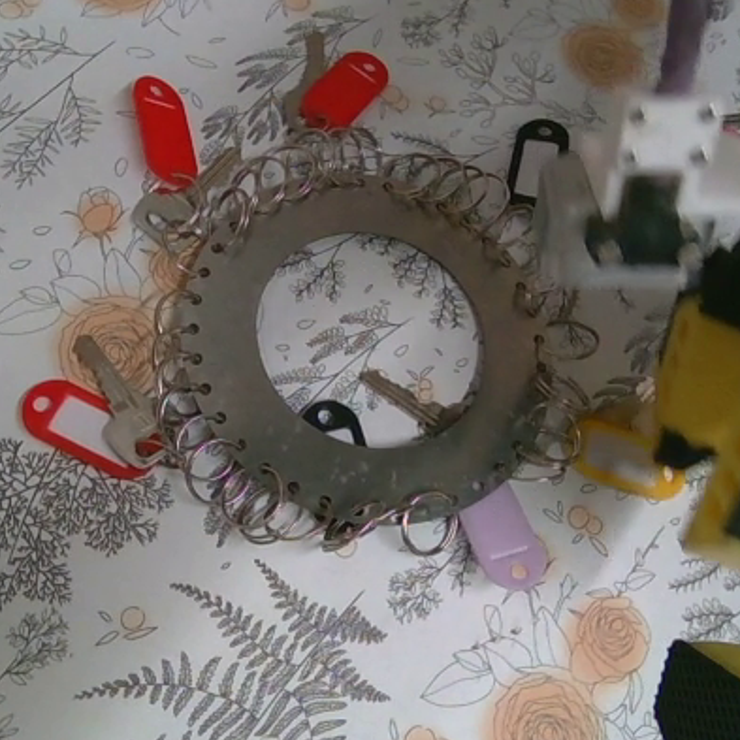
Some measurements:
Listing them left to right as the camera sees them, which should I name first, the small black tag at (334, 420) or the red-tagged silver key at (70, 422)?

the red-tagged silver key

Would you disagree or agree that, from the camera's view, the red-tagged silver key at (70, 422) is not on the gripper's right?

agree

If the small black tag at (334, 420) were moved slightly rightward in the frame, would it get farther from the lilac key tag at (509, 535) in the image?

no

